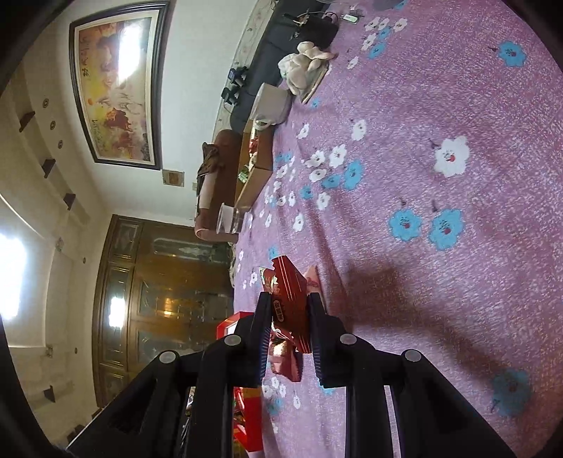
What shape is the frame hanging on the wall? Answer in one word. Rectangular
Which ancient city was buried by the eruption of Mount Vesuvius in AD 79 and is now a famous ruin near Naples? The city was Pompeii.
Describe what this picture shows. A tilted view of a room shows black gripper fingers at a dark red item over a purple flowered cloth, with assorted belongings along the cloth's edge.
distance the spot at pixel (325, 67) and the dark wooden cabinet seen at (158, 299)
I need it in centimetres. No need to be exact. approx. 328 cm
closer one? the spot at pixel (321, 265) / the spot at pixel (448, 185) the spot at pixel (448, 185)
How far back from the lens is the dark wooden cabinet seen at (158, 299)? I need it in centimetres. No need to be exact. approx. 266 cm
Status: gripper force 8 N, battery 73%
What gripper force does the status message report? 8 N
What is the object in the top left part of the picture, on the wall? A framed picture
